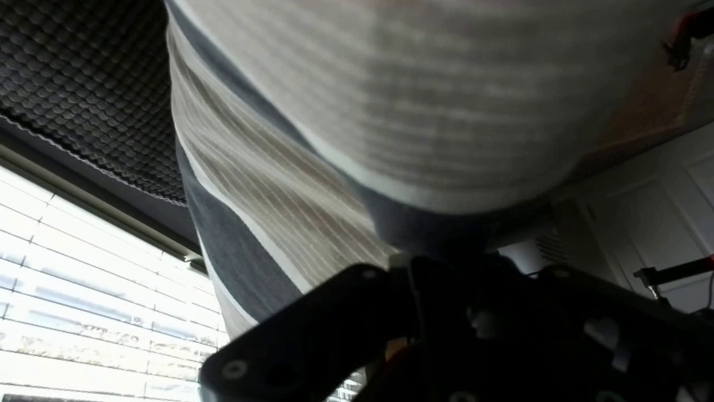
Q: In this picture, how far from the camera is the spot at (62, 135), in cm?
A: About 41.6 cm from the camera.
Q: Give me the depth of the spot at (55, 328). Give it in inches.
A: It's roughly 27.0 in from the lens.
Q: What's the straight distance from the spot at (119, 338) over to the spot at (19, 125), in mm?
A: My estimate is 540 mm.
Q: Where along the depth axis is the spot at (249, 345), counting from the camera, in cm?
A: Depth: 9.1 cm.
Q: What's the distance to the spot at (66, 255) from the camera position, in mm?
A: Approximately 730 mm.
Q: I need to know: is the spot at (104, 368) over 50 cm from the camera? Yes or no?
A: Yes.
